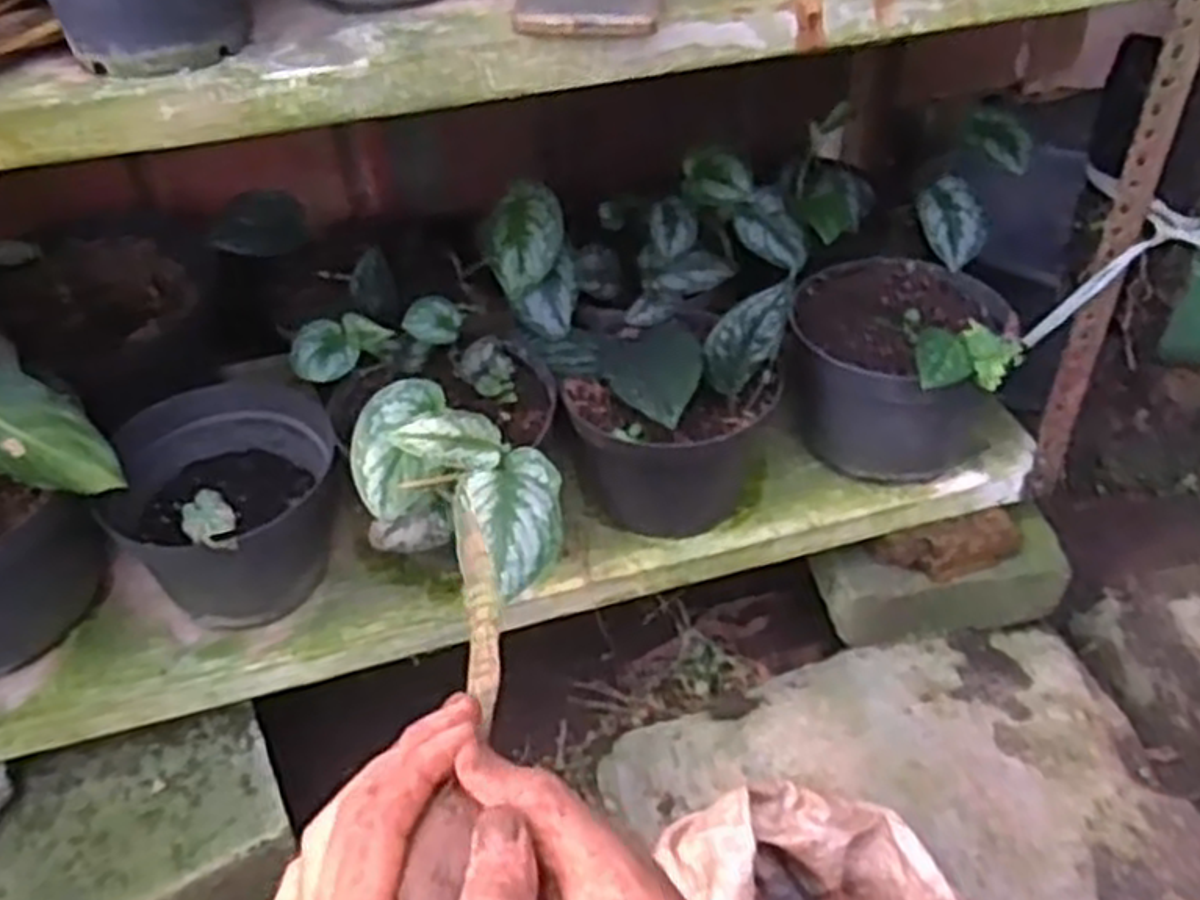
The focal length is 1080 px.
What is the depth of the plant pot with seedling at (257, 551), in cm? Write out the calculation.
Edges: (229, 380), (229, 629)
True size ≈ 19.6 cm
Apparent size = 629 − 380 = 249 px
Distance from the camera = focal length × true size ÷ apparent size = 1080 × 19.6 ÷ 249 = 85.0 cm
